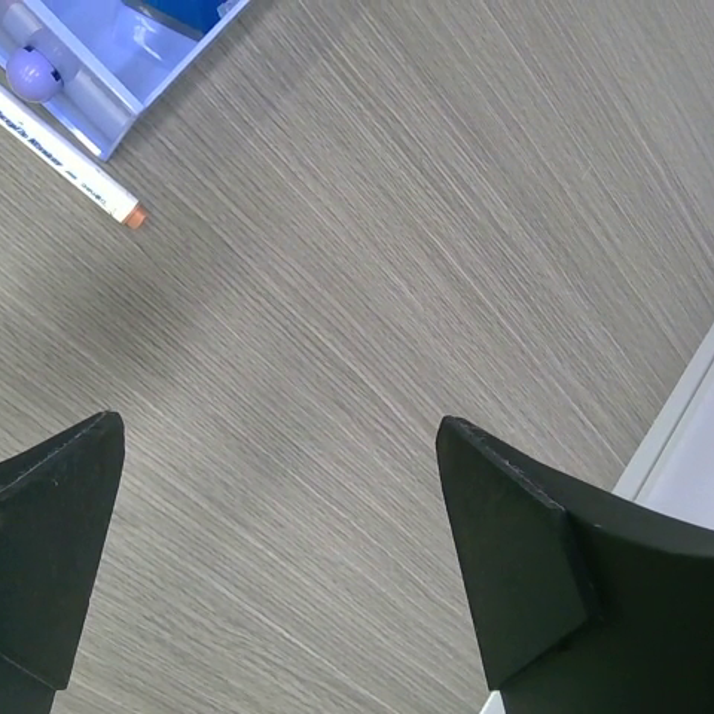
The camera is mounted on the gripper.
Checking alignment with the white marker at column 34, row 137: does the arm go left or right?
a. right b. left
Answer:
b
What is the forward (approach-axis) distance from the jaw tips to the white marker at column 34, row 137?
a. 25 millimeters b. 140 millimeters c. 78 millimeters d. 44 millimeters
Answer:
b
